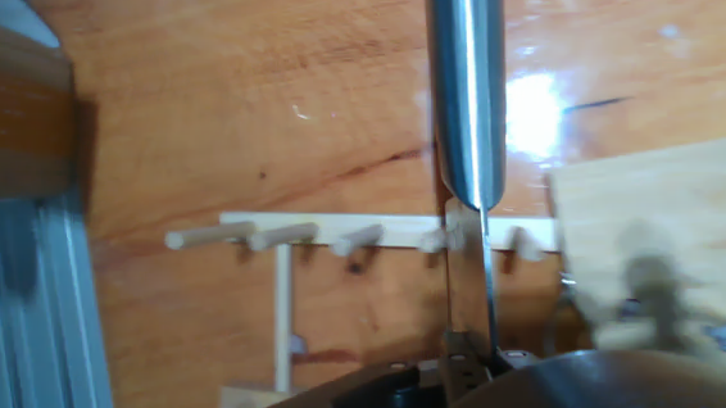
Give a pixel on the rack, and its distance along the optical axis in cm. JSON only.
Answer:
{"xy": [359, 238], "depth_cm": 29.3}

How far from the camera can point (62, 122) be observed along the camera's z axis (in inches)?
16.19

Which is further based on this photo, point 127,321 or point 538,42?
point 127,321

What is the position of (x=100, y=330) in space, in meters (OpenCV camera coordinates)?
(-0.190, 0.092, 0.422)

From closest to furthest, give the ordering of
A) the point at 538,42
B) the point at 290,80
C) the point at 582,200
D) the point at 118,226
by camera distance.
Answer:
the point at 582,200, the point at 538,42, the point at 290,80, the point at 118,226

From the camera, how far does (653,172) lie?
329mm

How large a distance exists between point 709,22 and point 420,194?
0.196 meters

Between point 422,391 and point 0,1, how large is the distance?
399mm

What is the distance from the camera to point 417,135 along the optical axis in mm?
375

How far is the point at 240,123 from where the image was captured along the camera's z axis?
15.74 inches

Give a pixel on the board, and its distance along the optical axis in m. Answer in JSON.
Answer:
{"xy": [661, 218], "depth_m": 0.327}

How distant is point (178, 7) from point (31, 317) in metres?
0.253

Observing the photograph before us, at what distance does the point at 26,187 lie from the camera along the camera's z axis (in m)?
0.388

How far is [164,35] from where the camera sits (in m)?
0.411

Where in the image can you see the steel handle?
(464, 85)

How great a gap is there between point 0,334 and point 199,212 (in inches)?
7.44

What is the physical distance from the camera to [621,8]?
0.350 m

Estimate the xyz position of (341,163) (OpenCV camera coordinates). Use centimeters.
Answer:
(-1.4, -2.7, 38.5)

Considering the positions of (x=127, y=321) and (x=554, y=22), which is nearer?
(x=554, y=22)

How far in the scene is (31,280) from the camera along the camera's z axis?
435mm
